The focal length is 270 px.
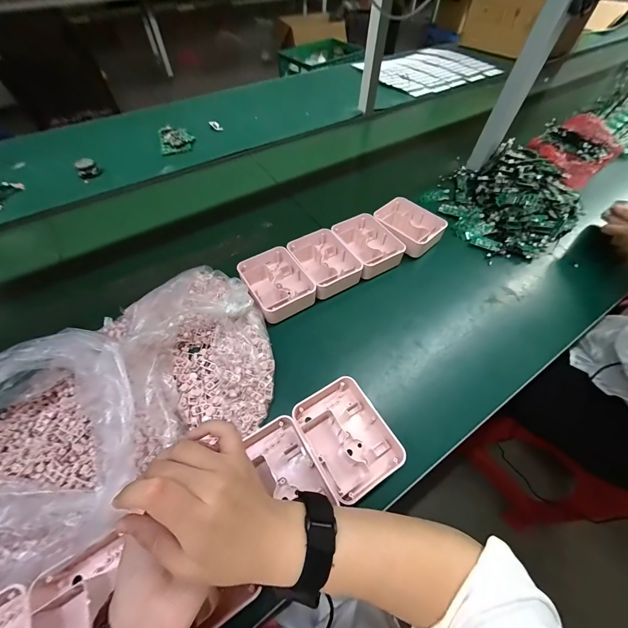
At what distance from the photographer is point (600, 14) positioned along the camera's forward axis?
130.4cm

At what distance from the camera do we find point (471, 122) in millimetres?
816

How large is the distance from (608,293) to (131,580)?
0.84 m

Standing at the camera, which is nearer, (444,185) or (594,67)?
(444,185)

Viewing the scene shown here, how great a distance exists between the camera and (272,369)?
1.343 ft

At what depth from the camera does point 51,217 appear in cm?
62.7

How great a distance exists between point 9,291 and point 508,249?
952mm

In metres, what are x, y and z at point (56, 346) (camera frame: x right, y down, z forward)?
(-0.318, 0.040, 0.339)

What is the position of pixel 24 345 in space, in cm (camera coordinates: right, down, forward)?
(-33.8, 3.7, 32.0)

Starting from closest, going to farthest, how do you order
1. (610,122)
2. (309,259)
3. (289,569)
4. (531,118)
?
1. (289,569)
2. (309,259)
3. (610,122)
4. (531,118)

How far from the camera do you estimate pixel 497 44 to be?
1.22 metres

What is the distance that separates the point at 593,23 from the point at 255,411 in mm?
2321

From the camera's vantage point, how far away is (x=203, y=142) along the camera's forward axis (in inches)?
31.77

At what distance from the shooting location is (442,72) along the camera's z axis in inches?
40.62

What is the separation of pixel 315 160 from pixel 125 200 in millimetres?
547

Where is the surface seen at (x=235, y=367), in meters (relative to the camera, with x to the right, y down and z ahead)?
(-0.113, 0.077, 0.396)

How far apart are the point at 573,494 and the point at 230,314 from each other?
1.11 meters

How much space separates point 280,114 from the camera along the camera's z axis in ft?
3.06

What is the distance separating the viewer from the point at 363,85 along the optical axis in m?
0.84

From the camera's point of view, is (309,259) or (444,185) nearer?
(309,259)

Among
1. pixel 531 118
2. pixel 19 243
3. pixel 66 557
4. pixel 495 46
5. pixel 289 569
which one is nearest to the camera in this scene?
pixel 289 569

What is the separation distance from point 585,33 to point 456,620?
2.29 meters

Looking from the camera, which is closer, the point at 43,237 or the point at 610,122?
the point at 43,237
